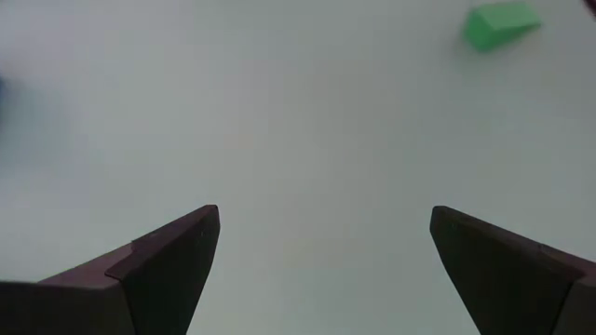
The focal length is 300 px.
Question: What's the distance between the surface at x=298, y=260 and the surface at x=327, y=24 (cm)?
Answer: Around 23.0 cm

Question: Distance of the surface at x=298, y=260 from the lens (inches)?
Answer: Around 9.5 in

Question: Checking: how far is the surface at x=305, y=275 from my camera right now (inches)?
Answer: Around 9.3 in

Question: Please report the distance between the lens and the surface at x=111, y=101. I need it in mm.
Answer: Around 316 mm

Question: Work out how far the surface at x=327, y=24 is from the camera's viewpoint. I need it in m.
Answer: Around 0.304 m

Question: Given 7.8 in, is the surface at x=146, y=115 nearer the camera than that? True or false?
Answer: False

